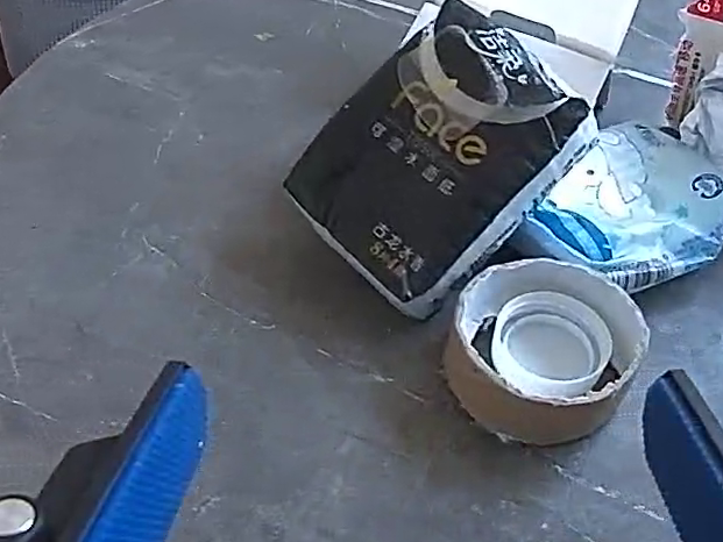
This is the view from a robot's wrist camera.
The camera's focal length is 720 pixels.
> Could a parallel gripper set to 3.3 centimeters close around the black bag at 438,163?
No.
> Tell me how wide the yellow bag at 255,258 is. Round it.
I can't find the yellow bag in this picture.
